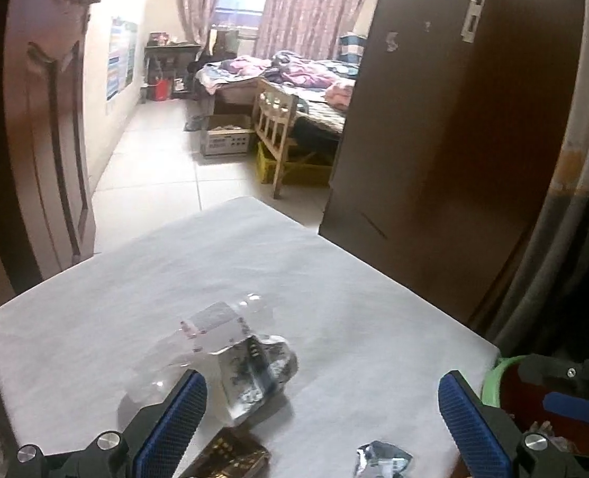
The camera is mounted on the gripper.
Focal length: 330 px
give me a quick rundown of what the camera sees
A gripper is over a pale tabletop with a few shiny wrappers or packets on it. Past the table, between brown doors, there's a room with a tiled floor and a bed piled with bedding. Pink curtains hang at the far window.
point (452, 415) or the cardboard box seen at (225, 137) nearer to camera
point (452, 415)
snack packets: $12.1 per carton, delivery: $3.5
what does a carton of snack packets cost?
A carton of snack packets costs $12.1.
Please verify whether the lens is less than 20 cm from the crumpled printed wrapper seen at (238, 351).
no
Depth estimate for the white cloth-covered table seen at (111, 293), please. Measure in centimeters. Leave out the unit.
38
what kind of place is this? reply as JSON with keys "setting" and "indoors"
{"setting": "home", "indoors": true}
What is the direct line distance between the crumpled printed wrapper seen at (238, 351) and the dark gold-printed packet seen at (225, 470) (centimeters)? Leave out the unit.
11
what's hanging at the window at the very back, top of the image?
pink curtains
